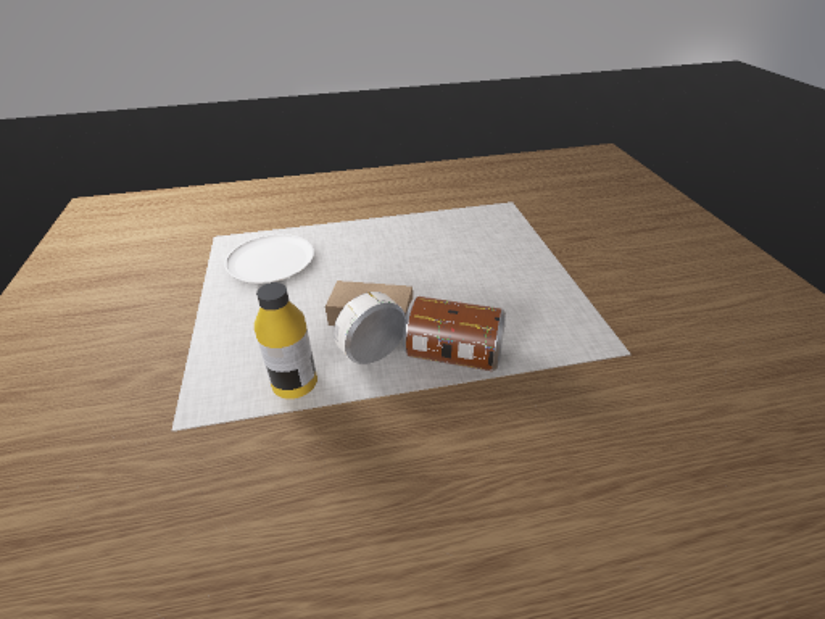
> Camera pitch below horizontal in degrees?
39
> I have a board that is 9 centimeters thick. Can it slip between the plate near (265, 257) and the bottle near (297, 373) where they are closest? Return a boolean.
true
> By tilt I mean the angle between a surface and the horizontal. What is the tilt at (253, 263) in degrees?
0
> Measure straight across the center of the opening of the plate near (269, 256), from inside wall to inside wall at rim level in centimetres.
13
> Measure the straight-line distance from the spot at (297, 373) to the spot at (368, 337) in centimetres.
9
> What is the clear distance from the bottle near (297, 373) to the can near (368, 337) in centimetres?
3
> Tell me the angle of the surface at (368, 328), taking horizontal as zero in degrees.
89
